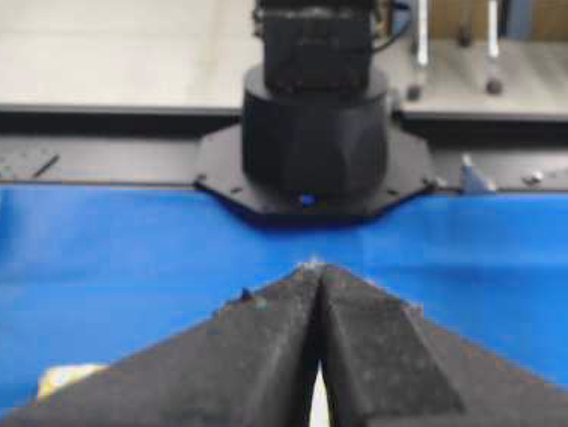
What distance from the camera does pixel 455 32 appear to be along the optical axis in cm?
359.1

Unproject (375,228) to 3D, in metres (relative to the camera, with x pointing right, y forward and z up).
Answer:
(0.071, 0.741, -0.012)

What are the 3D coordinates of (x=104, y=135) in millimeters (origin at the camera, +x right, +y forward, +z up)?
(-168, 909, 73)

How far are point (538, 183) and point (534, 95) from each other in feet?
8.125

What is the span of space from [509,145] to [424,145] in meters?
0.099

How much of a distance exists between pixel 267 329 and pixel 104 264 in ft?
1.963

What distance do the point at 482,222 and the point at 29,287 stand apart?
1.133 feet

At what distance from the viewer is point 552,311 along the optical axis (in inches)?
25.31

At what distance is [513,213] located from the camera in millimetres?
761

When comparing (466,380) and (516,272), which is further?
(516,272)

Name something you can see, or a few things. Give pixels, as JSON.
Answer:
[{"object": "towel", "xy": [64, 380]}]

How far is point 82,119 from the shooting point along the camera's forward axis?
91.6 cm

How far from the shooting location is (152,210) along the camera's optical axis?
766 millimetres

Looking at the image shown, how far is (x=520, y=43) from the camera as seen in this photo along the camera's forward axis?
3.663 m

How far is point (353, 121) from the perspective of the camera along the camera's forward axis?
0.729 meters

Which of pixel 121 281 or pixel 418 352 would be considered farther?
pixel 121 281

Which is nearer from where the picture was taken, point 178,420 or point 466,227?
point 178,420

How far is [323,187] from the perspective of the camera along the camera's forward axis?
75.3 centimetres
